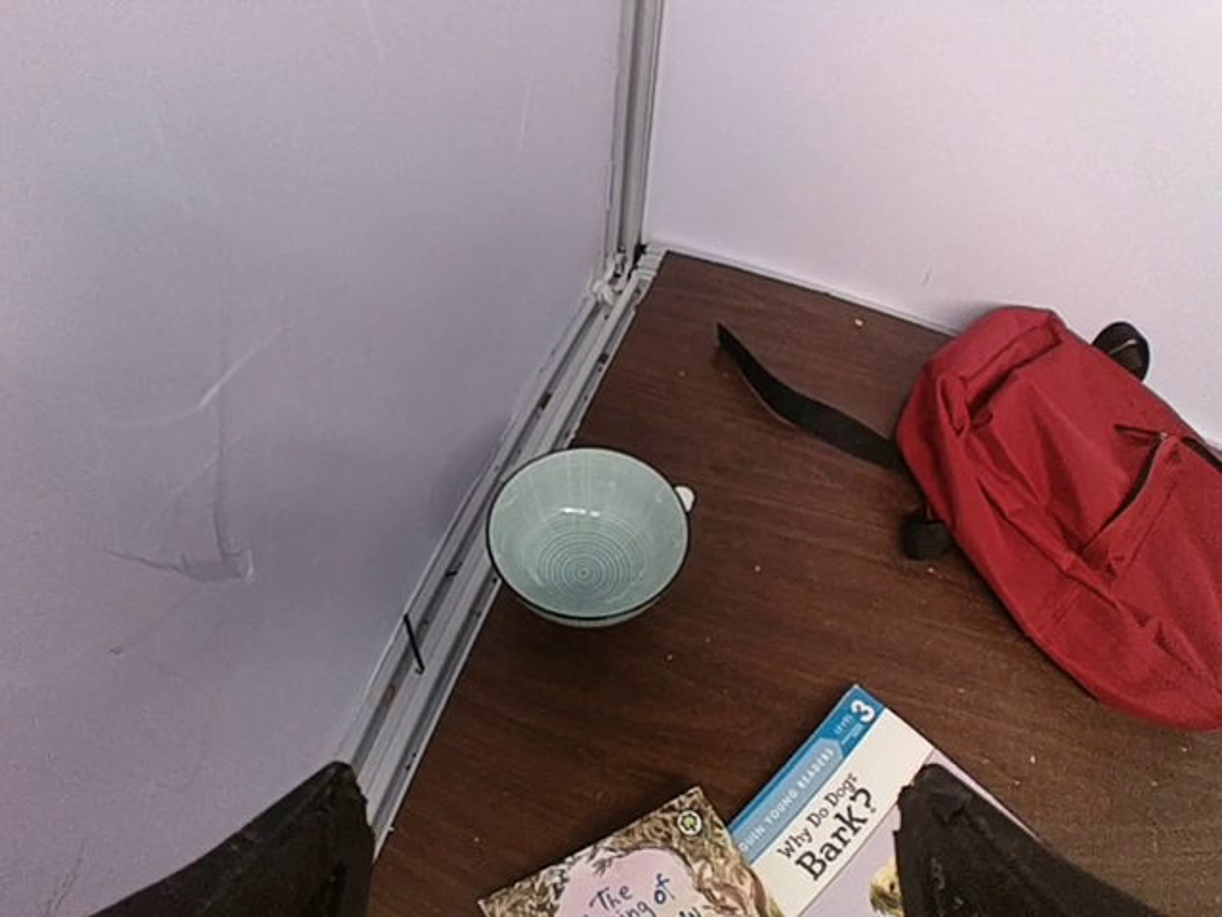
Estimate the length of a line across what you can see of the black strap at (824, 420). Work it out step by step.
Physical size ≈ 16.5 cm
Edge pixels: (730, 356), (897, 470)
Size in pixels = √((897 − 730)² + (470 − 356)²) = 202 px
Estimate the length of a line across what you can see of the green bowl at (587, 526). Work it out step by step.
Physical size ≈ 11.2 cm
Edge pixels: (499, 492), (673, 579)
Size in pixels = √((673 − 499)² + (579 − 492)²) = 195 px
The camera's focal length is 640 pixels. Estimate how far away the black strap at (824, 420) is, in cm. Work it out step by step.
Distance from the camera = focal length × physical size ÷ size in pixels = 640 × 16.5 ÷ 202 = 52.3 cm
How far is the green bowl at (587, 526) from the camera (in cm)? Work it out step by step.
Distance from the camera = focal length × physical size ÷ size in pixels = 640 × 11.2 ÷ 195 = 36.8 cm
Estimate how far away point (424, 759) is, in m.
0.324
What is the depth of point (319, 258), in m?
0.236
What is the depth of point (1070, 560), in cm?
38.7
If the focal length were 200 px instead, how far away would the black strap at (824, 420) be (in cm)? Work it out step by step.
Distance from the camera = focal length × physical size ÷ size in pixels = 200 × 16.5 ÷ 202 = 16.3 cm
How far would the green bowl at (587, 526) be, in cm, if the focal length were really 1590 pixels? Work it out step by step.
Distance from the camera = focal length × physical size ÷ size in pixels = 1590 × 11.2 ÷ 195 = 91.3 cm
